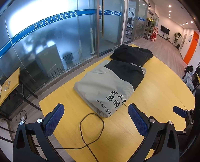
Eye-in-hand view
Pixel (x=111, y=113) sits 256 mm from the camera.
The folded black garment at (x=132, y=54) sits 501 mm from the camera.
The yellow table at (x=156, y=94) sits 370 mm from the camera.
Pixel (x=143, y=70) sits 425 mm from the camera.
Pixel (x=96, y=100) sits 298 mm from the camera.
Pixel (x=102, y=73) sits 389 mm from the camera.
